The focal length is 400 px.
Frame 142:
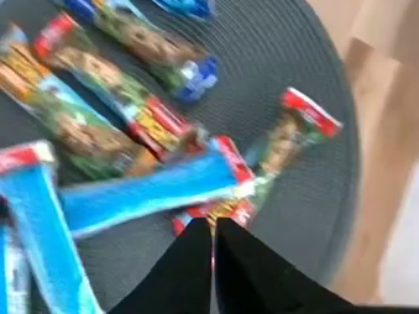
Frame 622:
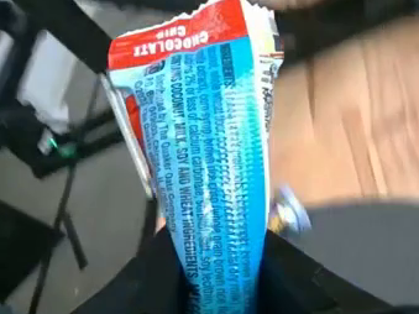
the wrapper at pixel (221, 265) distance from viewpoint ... 81 mm.
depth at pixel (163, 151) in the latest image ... 83 mm.
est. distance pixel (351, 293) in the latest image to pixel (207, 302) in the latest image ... 28 mm.
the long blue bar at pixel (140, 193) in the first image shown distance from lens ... 241 mm.
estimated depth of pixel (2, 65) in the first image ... 246 mm.
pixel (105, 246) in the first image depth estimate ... 250 mm.
